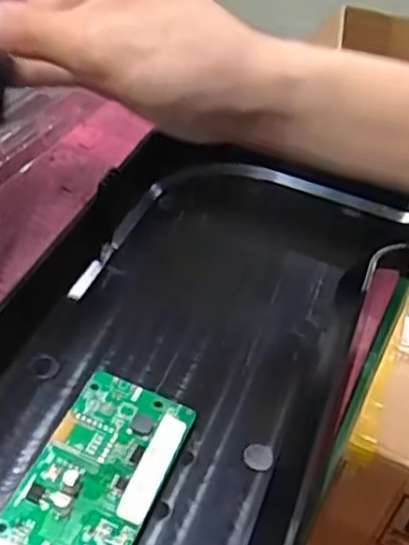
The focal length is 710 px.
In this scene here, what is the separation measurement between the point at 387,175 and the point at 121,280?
5.52 inches

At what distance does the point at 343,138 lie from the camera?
11.77 inches

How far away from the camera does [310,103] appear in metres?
0.281

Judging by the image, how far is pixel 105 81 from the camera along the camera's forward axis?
0.879 feet

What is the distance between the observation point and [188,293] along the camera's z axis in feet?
1.212

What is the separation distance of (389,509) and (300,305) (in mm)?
357

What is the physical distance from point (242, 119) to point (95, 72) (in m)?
0.061

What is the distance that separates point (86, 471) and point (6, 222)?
16.9 centimetres

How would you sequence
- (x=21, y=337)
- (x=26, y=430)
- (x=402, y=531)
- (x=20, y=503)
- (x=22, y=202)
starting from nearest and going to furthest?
(x=20, y=503) < (x=26, y=430) < (x=21, y=337) < (x=22, y=202) < (x=402, y=531)

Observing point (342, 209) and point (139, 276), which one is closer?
point (139, 276)

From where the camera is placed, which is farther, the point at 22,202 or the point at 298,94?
the point at 22,202

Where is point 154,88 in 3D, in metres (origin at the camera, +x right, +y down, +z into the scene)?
(-0.019, -0.070, 0.266)

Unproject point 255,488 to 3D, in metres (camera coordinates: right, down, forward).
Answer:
(0.020, 0.086, 0.290)

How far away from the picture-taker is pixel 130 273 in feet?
1.206

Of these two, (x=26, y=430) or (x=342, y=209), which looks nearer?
(x=26, y=430)

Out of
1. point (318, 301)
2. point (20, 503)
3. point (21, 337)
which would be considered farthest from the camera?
point (318, 301)

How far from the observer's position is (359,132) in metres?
0.298

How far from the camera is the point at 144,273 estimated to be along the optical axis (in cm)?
36.9

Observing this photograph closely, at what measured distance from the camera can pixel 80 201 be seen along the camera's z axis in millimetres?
410

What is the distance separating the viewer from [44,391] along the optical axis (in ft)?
1.007

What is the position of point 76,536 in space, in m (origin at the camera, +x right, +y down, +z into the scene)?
(-0.046, 0.094, 0.255)

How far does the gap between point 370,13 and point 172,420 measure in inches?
67.39

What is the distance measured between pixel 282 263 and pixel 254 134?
0.110m
